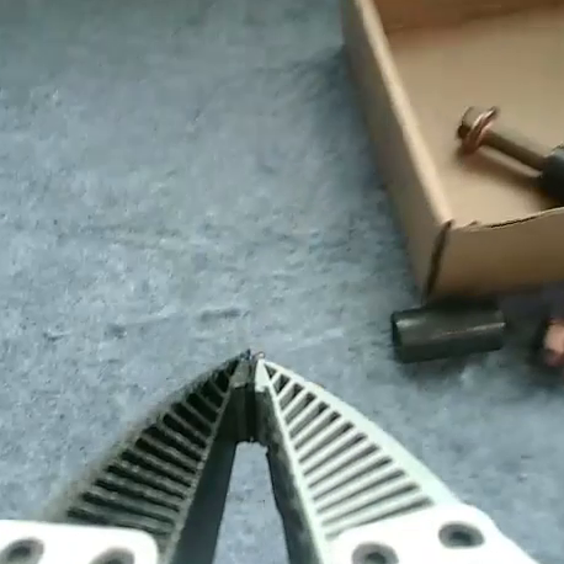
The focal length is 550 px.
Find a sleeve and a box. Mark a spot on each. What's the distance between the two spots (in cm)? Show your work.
Sleeve: pixel (448, 331), depth ~ 18.4 cm
Box: pixel (557, 246), depth ~ 18.0 cm
Difference across the image ~ 4.4 cm
Depth difference = 18.4 - 18.0 = 0.4 cm
Distance = sqrt(difference across the image**2 + depth difference**2) = sqrt(4.4**2 + 0.4**2) = 4.4 cm
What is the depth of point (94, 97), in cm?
28.1
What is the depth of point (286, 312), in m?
0.208
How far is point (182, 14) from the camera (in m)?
0.306
